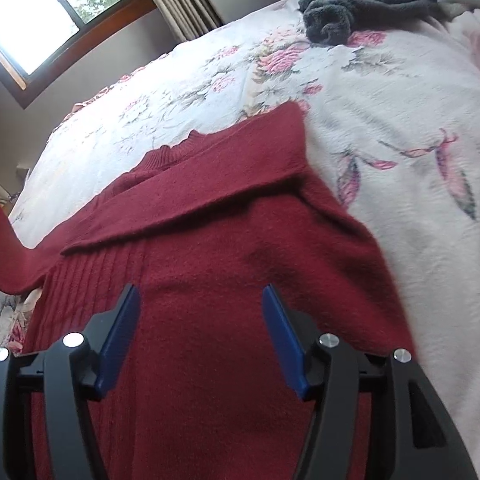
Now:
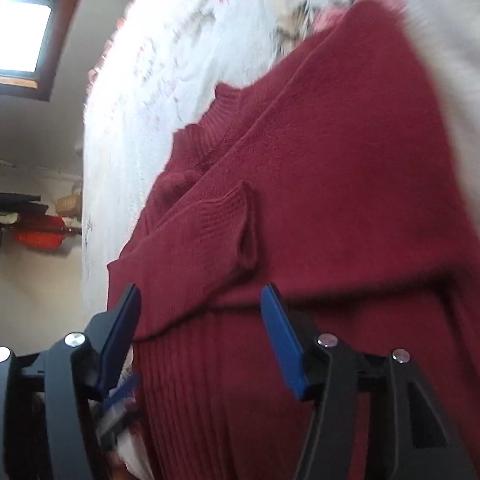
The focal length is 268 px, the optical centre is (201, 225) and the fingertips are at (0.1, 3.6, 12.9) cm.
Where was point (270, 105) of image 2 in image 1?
[223, 138]
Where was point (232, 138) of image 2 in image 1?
[193, 154]
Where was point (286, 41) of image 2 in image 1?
[243, 117]
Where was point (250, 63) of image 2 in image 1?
[218, 124]
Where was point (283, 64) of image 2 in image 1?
[237, 124]
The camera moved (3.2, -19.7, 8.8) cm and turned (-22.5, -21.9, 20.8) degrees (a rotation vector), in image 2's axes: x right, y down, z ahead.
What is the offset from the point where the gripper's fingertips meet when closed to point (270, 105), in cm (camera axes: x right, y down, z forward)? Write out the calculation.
Same point in image 1: (223, 138)
Lens distortion: significant, but it mostly cancels in the depth
Without the rotation = (223, 138) rotated by (22.5, 21.9, -20.8) degrees = (284, -47)
Parallax in y = -47 - 105 = -152 px
Pixels from centre = -47 - 225 = -272 px
Depth = (focal length · move down - pixels from centre · move ahead) / parallax = (268 · (-19.7) - (-272) · 8.8) / (-152) = (-5279.6 - (-2393.6)) / (-152) = -2886 / (-152) = 19.0 cm
Right of the camera ≈ 5.4 cm
Down from the camera ≈ -9.4 cm
From the fingertips = (right, down, depth) - fingertips = (5.4, -9.4, 19.0) - (0.1, 3.6, 12.9) = (5.3, -13.0, 6.1) cm
Between the fingers? no
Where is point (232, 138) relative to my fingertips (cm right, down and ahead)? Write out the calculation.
Same point in image 1: (193, 154)
Lens distortion: small
Without the rotation = (193, 154) rotated by (22.5, 21.9, -20.8) degrees = (253, 3)
Parallax in y = 3 - 138 = -135 px
Pixels from centre = 3 - 225 = -222 px
Depth = (focal length · move down - pixels from centre · move ahead) / parallax = (268 · (-19.7) - (-222) · 8.8) / (-135) = (-5279.6 - (-1953.6)) / (-135) = -3326 / (-135) = 24.6 cm
Right of the camera ≈ 3.0 cm
Down from the camera ≈ -8.3 cm
From the fingertips = (right, down, depth) - fingertips = (3.0, -8.3, 24.6) - (0.1, 3.6, 12.9) = (2.9, -11.9, 11.7) cm
Between the fingers? no
